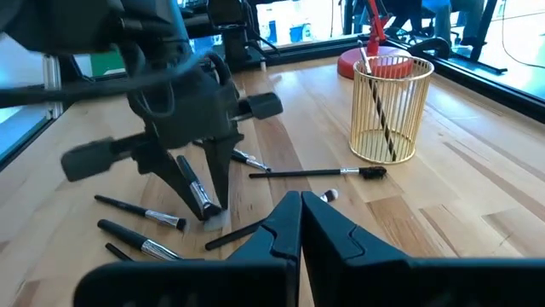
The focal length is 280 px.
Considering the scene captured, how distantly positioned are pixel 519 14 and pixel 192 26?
13.486ft

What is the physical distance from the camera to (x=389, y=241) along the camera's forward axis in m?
0.231

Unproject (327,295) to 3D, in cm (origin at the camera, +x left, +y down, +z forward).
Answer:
(-1.2, 3.6, 7.1)

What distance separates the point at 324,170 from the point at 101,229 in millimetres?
240

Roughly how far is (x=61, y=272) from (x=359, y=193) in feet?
0.919

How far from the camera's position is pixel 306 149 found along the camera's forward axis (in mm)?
353

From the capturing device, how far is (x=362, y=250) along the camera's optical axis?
6.2 centimetres

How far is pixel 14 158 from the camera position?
398mm

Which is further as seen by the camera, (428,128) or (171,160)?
(428,128)

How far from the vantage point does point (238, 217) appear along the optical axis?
10.56 inches

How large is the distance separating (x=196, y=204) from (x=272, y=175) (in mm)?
93

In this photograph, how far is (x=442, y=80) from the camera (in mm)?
493

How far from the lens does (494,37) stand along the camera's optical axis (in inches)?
119.12

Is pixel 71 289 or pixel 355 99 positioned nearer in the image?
pixel 71 289

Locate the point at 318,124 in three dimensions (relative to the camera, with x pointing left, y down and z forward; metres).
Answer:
(-0.057, -0.044, 0.404)

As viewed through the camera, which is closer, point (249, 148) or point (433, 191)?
point (433, 191)

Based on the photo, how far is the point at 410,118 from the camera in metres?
0.295
